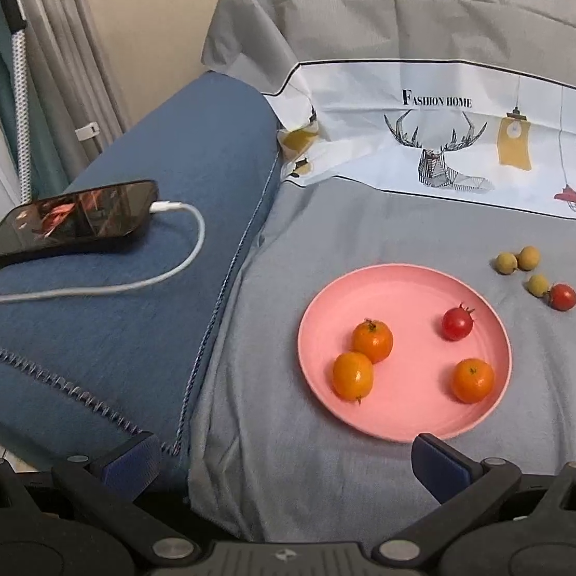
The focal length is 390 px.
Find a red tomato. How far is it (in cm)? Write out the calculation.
Pixel: (458, 322)
Edge pixels: (457, 306), (457, 340)
Size in pixels = 340 - 306 = 34 px
Real size ≈ 3.2 cm
Depth = focal length * real size / size in pixels = 390 * 3.2 / 34 = 36.7 cm
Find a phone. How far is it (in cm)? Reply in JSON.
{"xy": [95, 219], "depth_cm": 25.8}
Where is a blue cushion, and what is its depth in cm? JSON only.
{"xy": [66, 376], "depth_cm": 20.7}
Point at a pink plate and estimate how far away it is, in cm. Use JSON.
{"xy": [412, 399], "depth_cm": 32.0}
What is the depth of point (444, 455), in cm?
11.0
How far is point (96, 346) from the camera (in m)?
0.225
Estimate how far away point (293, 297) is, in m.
0.394
